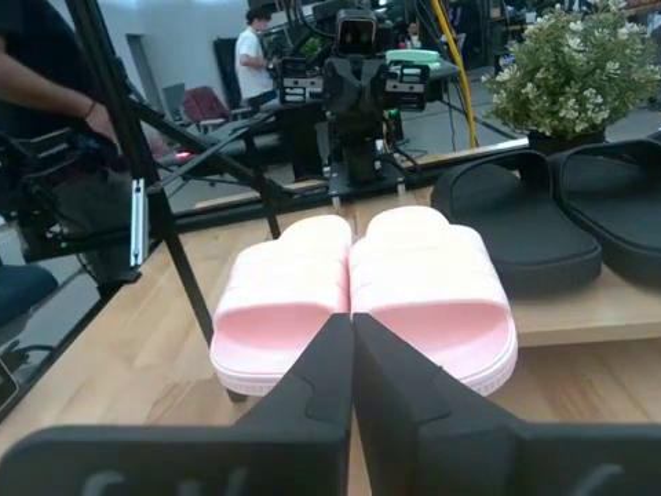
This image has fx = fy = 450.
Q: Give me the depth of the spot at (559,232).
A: 0.345 m
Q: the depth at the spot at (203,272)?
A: 0.601 m
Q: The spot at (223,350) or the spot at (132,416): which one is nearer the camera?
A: The spot at (223,350)
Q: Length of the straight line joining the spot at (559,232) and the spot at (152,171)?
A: 0.633 m
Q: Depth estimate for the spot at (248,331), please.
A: 0.285 m
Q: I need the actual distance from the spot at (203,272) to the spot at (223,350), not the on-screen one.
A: 0.336 m
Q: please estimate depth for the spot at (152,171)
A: 0.744 m
